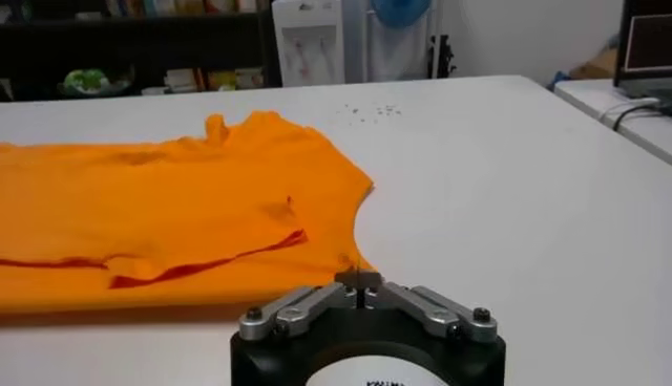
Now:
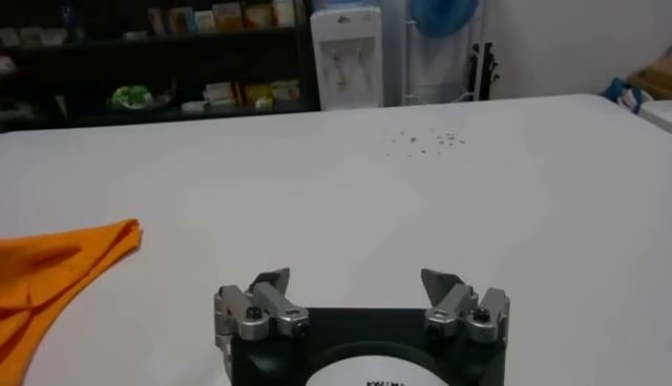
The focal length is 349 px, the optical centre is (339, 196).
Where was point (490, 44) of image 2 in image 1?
[447, 36]
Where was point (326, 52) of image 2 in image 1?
[288, 39]
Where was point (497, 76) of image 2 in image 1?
[453, 67]
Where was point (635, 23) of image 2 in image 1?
[576, 21]
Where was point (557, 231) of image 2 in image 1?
[467, 180]
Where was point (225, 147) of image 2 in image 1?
[178, 119]
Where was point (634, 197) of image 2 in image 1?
[535, 154]
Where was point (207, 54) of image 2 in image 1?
[167, 38]
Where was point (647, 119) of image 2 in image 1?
[562, 97]
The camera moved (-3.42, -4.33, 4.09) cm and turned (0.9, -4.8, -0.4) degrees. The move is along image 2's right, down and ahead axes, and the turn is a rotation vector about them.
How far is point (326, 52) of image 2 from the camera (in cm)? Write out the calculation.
In image 1: (288, 39)
Lens distortion: small
Without the rotation = (288, 39) rotated by (-0.9, 4.8, 0.4) degrees = (319, 47)
Parallax in x = 319 - 326 = -7 px, too small to triangulate
Depth by eye ≈ 149.1 cm
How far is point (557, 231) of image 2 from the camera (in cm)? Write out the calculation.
In image 1: (467, 180)
Lens distortion: small
Without the rotation = (467, 180) rotated by (-0.9, 4.8, 0.4) degrees = (501, 186)
Parallax in x = 501 - 557 = -56 px
Pixels from centre = 501 - 339 = 162 px
Depth = (focal length × move right - pixels from centre × move ahead) / parallax = (349 × (-3.42) - 162 × 4.09) / (-56) = (-1193.58 - 662.58) / (-56) = -1856.16 / (-56) = 33.1 cm
